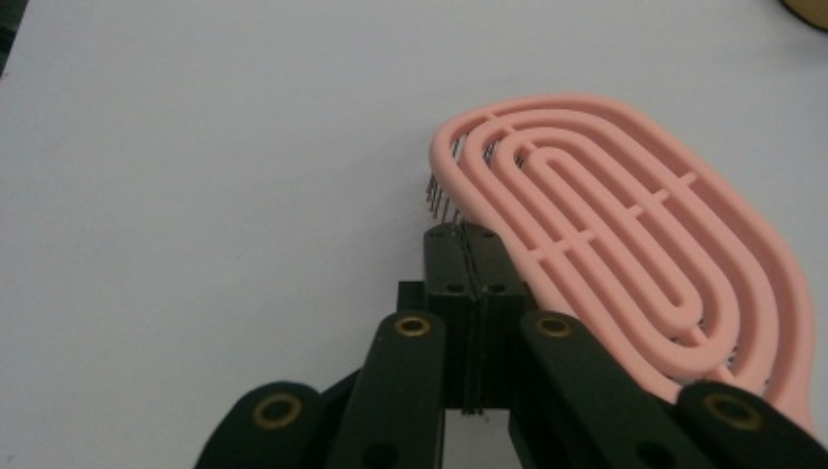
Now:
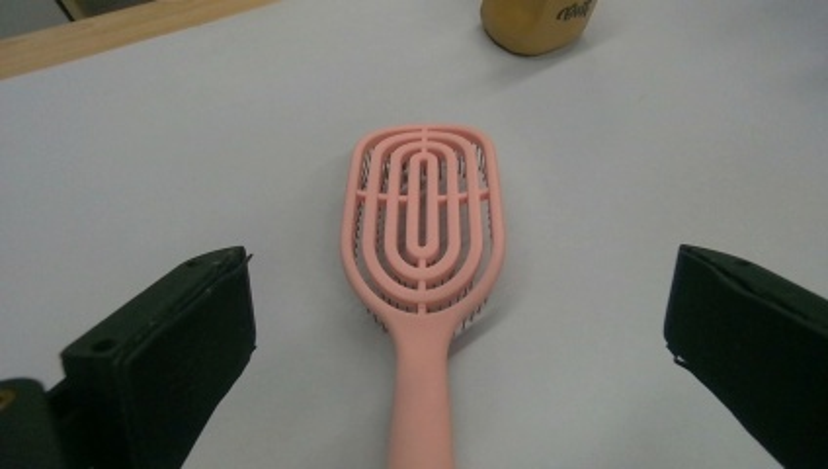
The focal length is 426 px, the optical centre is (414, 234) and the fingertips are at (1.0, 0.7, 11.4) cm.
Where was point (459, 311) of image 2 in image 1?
[804, 388]
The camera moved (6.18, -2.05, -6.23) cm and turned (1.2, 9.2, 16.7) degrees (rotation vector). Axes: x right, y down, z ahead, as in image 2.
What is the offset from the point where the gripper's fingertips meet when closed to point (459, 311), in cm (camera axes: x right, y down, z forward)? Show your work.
In image 1: (804, 388)
Lens distortion: small
Without the rotation = (804, 388) rotated by (-1.2, -9.2, -16.7) degrees = (720, 283)
Disparity in x = 720 - 459 = 261 px
Pixels from centre = 720 - 414 = 306 px
Depth = (focal length * move right - pixels from centre * move ahead) / disparity = (426 * 6.18 - 306 * (-6.23)) / 261 = (2632.68 - (-1906.38)) / 261 = 4539.06 / 261 = 17.4 cm
Right of the camera = (x - centre x) * depth / focal length = (459 - 414) * 17.4 / 426 = 1.8 cm
Down from the camera = (y - centre y) * depth / focal length = (311 - 234) * 17.4 / 426 = 3.1 cm
From the fingertips = (right, down, depth) - fingertips = (1.8, 3.1, 17.4) - (1.0, 0.7, 11.4) = (0.8, 2.4, 6.0) cm
Between the fingers? no
